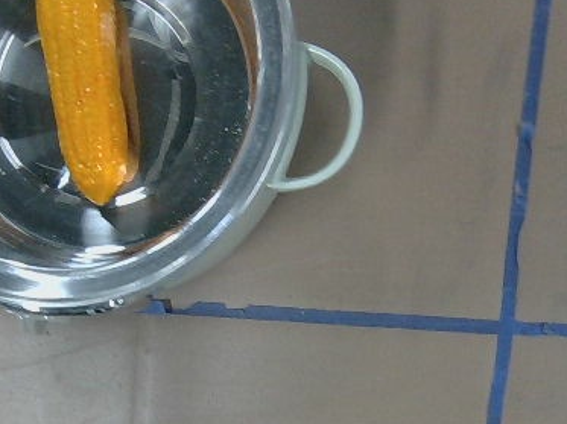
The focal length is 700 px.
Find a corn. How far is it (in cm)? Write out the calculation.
Location: (81, 22)
Opposite edges: (51, 85), (121, 73)
Size in pixels = √((121 - 51)² + (85 - 73)²) = 71 px
Real size ≈ 3.9 cm
Distance from the camera = focal length × real size / size in pixels = 700 × 3.9 / 71 = 38.5 cm
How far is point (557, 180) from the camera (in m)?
0.456
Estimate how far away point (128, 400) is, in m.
0.498
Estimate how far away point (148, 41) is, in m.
0.428
